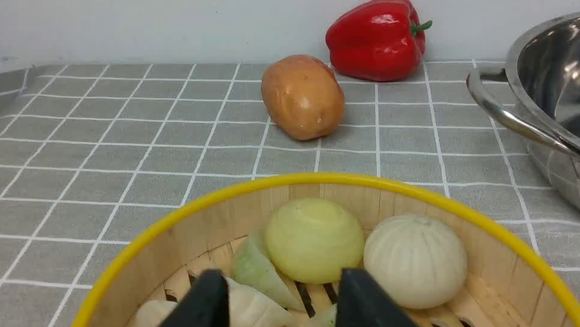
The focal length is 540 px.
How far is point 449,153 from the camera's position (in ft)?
1.320

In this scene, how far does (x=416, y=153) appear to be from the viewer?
40.5cm

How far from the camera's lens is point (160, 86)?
0.497 metres

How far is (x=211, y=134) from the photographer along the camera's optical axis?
43.1 cm

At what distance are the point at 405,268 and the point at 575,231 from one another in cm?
14.0

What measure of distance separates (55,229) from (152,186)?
0.227ft

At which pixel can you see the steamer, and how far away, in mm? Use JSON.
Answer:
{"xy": [492, 257], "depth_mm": 279}

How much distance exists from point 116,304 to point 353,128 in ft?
0.786

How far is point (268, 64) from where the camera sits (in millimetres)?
528

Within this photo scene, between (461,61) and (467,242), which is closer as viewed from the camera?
(467,242)

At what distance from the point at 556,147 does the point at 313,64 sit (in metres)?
0.185

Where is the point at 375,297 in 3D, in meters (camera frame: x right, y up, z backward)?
(0.016, -0.025, -0.101)

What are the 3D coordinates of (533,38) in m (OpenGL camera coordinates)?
(0.167, 0.086, -0.384)

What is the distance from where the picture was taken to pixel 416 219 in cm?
28.4

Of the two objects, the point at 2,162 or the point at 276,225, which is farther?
the point at 2,162

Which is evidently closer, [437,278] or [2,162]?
[437,278]

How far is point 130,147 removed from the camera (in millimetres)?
420

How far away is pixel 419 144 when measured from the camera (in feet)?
1.356
